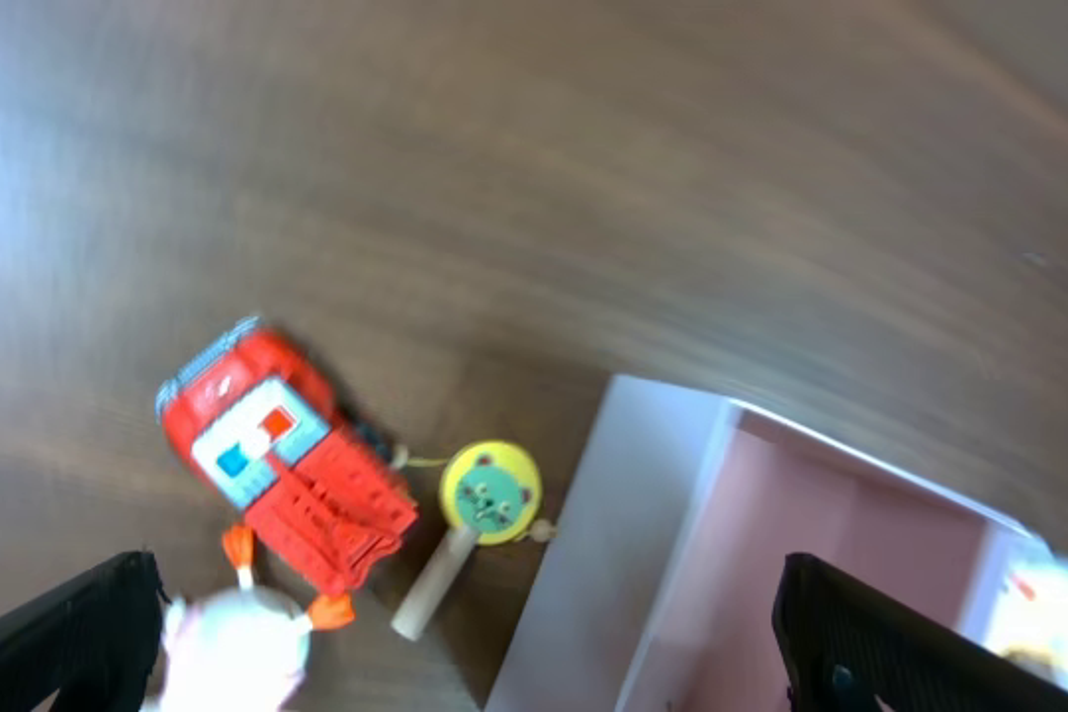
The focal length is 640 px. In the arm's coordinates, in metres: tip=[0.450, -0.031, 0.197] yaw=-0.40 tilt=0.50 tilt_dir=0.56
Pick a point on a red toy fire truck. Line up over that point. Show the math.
Red toy fire truck: at (266, 434)
Going straight down, the gripper lands at: (350, 427)
Offset right in the image ~ -0.030 m
Offset up in the image ~ 0.001 m
Image right, in the arm's axes = (cos(yaw), sin(yaw)) = (cos(-0.40), sin(-0.40)) = (0.921, -0.389)
Image up, in the arm's axes = (-sin(yaw), cos(yaw)) = (0.389, 0.921)
Move = offset right * image right + offset up * image up = -0.030 * (0.921, -0.389) + 0.001 * (0.389, 0.921) = (-0.027, 0.013) m
Goal = tip + move = (0.450, -0.031) + (-0.027, 0.013) = (0.423, -0.018) m
Distance to move = sqrt((-0.027)**2 + 0.013**2) = 0.030 m
Lined up to begin with (within 0.02 m)? 0.030 >= 0.02, so no
